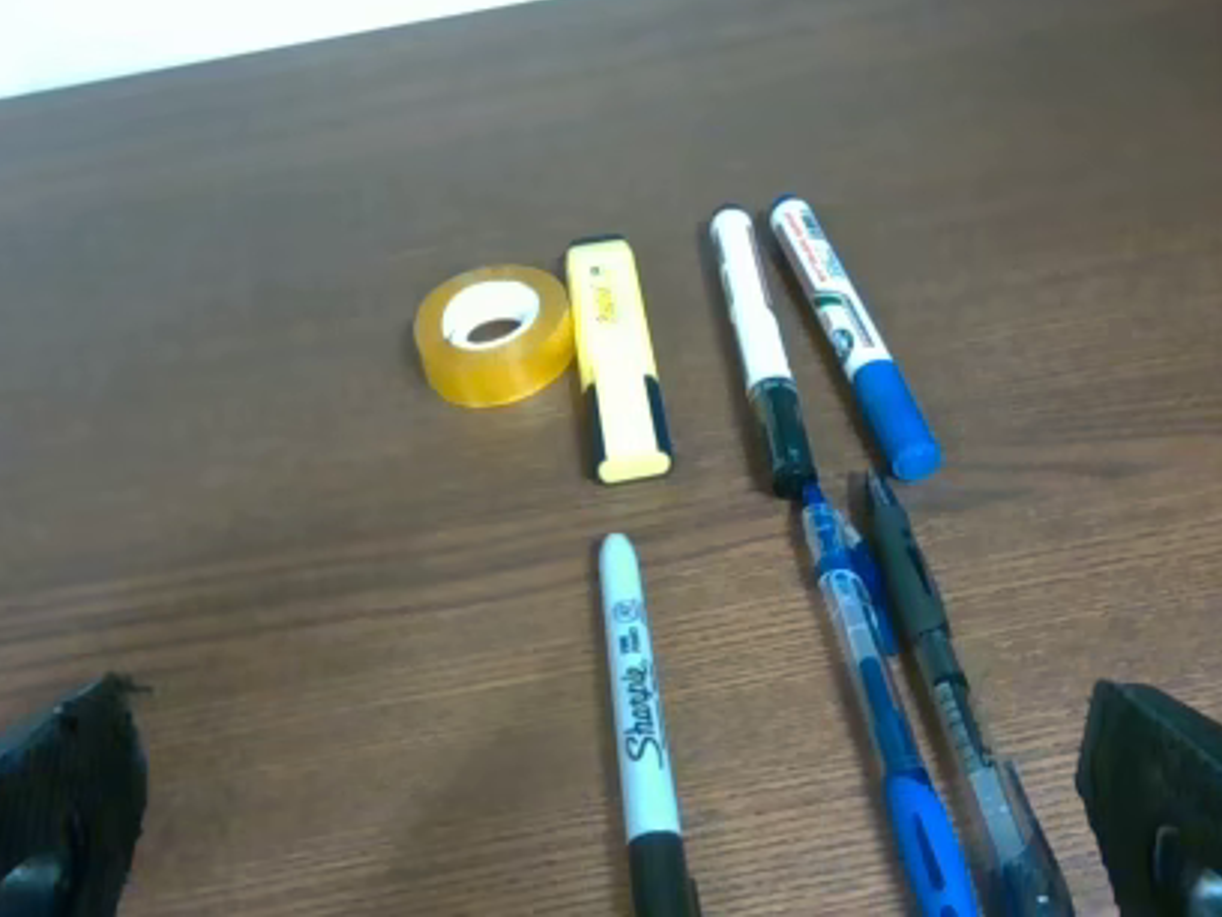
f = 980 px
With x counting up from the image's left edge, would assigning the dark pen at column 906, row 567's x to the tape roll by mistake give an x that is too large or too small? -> too large
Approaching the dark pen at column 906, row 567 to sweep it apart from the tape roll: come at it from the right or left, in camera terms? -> left
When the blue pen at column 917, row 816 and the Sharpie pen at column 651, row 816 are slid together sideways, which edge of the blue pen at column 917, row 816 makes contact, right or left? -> left
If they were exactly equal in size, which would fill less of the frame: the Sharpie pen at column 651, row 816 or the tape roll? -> the tape roll
